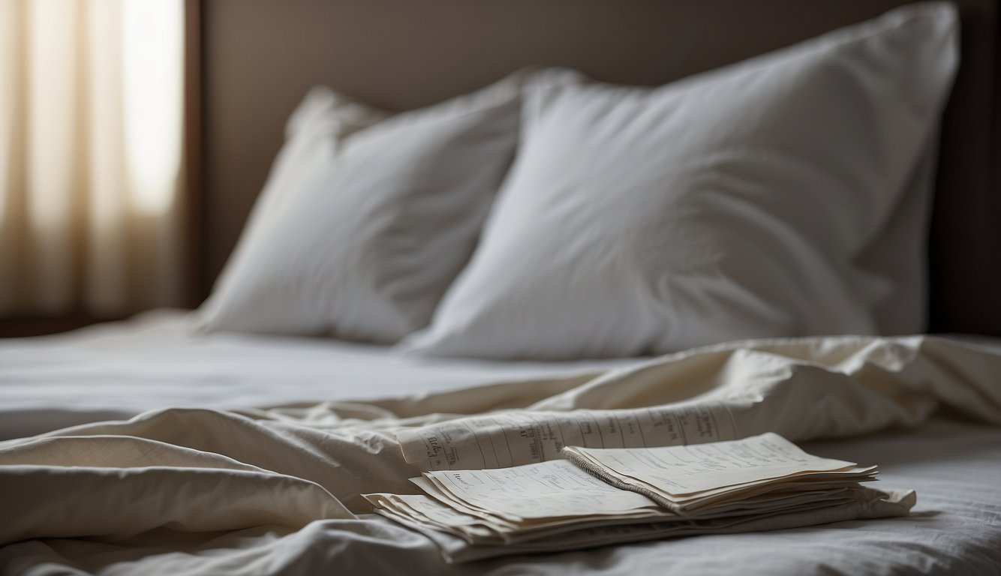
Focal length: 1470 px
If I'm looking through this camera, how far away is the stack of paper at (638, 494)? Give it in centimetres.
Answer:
Approx. 104.6 cm
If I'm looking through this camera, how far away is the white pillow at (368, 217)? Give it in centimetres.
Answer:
Approx. 196.5 cm
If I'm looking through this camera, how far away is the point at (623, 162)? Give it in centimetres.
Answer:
Approx. 173.1 cm
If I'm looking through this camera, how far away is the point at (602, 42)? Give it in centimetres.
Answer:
Approx. 217.0 cm
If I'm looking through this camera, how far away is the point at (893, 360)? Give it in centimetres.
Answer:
Approx. 130.7 cm
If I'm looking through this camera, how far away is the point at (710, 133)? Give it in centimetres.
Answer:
Approx. 168.9 cm
